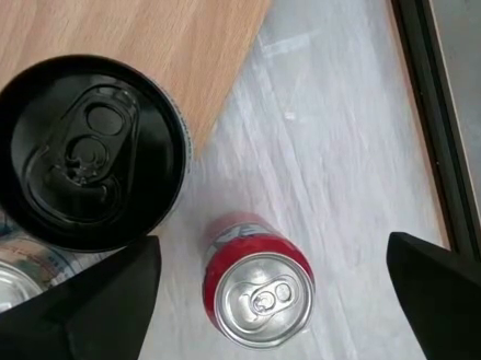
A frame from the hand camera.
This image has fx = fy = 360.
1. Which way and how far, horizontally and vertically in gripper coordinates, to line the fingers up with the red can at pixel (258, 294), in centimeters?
You'd move 0.1 cm to the left and 6.1 cm down.
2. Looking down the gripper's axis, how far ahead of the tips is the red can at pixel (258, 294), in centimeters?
Something like 6.4 cm.
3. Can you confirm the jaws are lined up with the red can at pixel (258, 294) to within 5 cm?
No.
